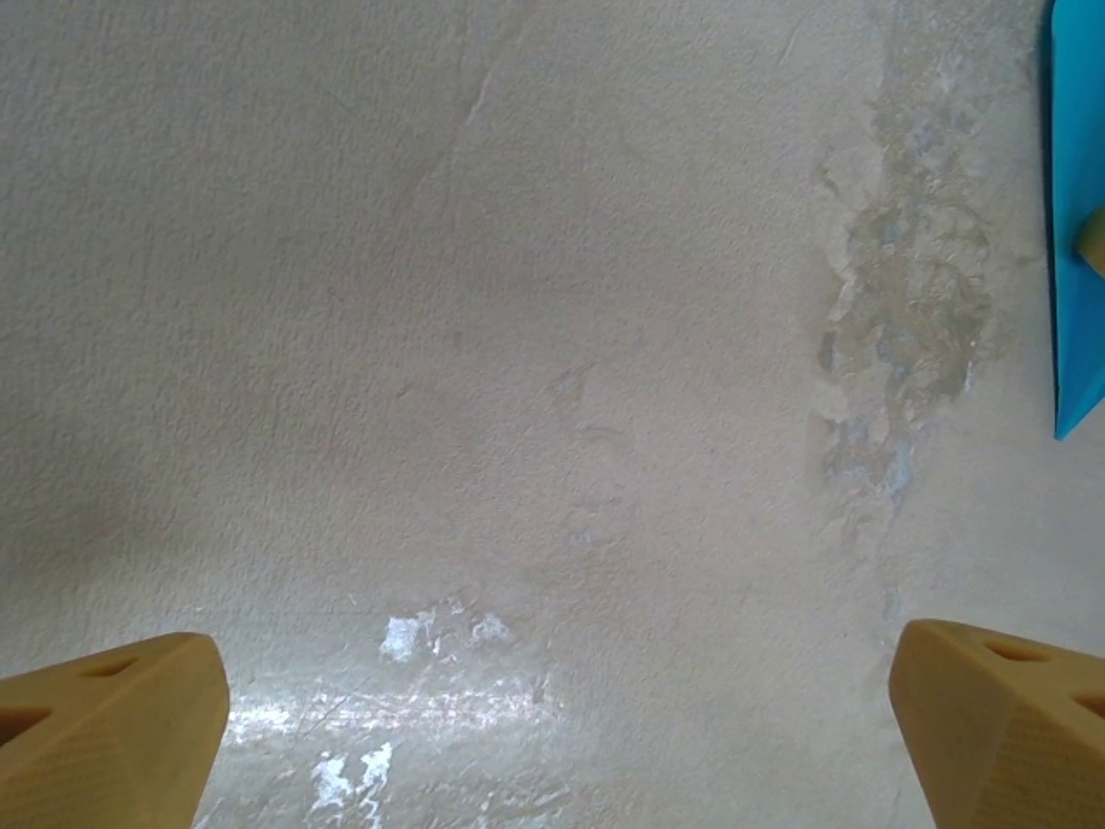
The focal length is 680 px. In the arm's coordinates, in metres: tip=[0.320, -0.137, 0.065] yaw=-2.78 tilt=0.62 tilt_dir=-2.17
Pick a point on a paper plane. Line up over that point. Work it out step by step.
Paper plane: at (1073, 173)
Going straight down, the gripper lands at: (426, 554)
Error right in the picture: about 0.225 m
Error up in the picture: about 0.099 m
Picture right, in the arm's axes = (cos(yaw), sin(yaw)) = (cos(-2.78), sin(-2.78)) = (-0.935, -0.354)
Picture up, in the arm's axes = (-sin(yaw), cos(yaw)) = (0.354, -0.935)
Move = error right * picture right + error up * picture up = 0.225 * (-0.935, -0.354) + 0.099 * (0.354, -0.935) = (-0.175, -0.172) m
Target = tip + move = (0.320, -0.137) + (-0.175, -0.172) = (0.145, -0.309) m
Distance to move = sqrt((-0.175)^2 + (-0.172)^2) = 0.245 m
Lined up before the move (within 0.02 m)? 0.245 >= 0.02, so no
